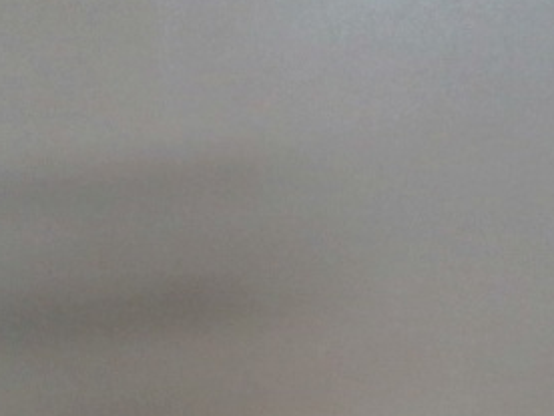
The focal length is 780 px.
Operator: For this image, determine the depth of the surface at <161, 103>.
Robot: approx. 609mm
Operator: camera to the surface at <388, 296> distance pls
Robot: approx. 634mm
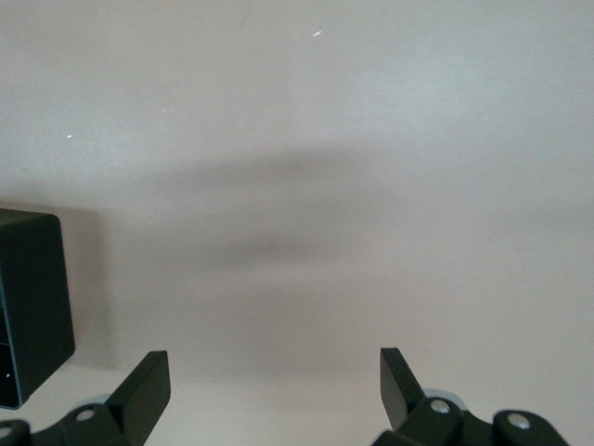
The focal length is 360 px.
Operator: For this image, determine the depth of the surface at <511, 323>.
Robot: approx. 433mm
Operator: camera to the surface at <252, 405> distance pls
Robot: approx. 529mm
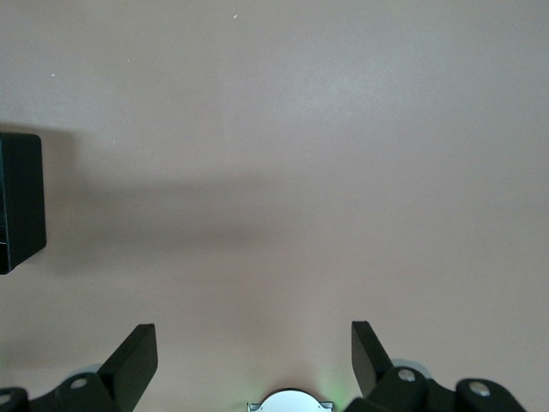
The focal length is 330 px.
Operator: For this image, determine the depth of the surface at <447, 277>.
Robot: approx. 654mm
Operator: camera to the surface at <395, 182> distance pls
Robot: approx. 612mm
